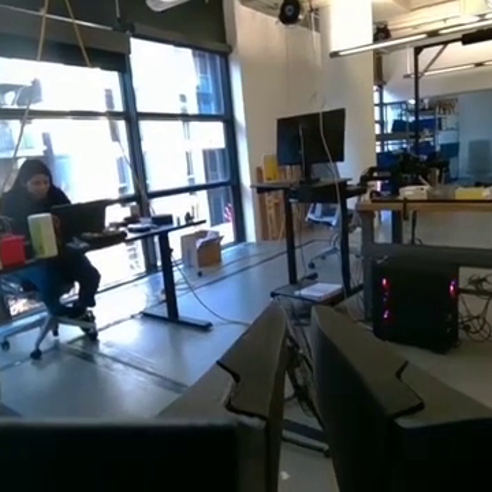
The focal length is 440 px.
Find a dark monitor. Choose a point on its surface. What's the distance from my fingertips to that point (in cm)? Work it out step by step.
Where the fingertips would meet: pixel (304, 320), depth ~ 10.9 cm
Dark monitor: pixel (309, 131), depth ~ 308.7 cm
Forward = object depth - fingertip depth = 308.7 - 10.9 = 297.8 cm
Right of the fingertips ~ 32.5 cm
Down from the fingertips ~ -81.0 cm
Straight-line distance = sqrt(forward**2 + right**2 + down**2) = sqrt(297.8**2 + 32.5**2 + (-81.0)**2) = 310.3 cm
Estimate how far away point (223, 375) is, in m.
0.070
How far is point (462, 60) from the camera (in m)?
4.613
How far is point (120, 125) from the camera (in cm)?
426.1
